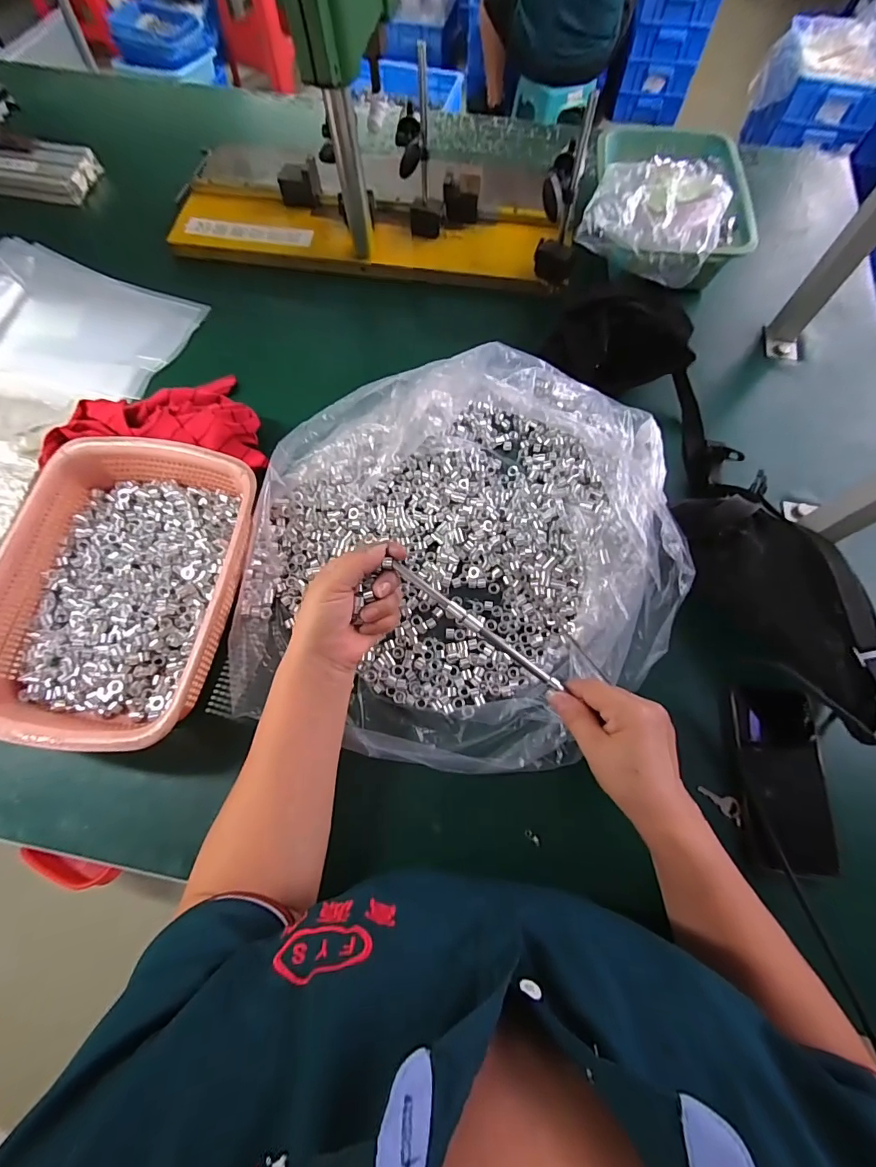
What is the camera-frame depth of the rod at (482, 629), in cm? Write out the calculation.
Edge pixels: (384, 560), (562, 691)
Real span across the view ~ 19.8 cm
Apparent span = sqrt((562 - 384)**2 + (691 - 560)**2) = 221 px
Focal length ~ 460 px
Depth = focal length * real span / apparent span = 460 * 19.8 / 221 = 41.2 cm
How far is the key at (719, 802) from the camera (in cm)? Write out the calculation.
Edge pixels: (697, 786), (741, 824)
Real span across the view ~ 5.4 cm
Apparent span = sqrt((741 - 697)**2 + (824 - 786)**2) = 58 px
Depth = focal length * real span / apparent span = 460 * 5.4 / 58 = 42.8 cm
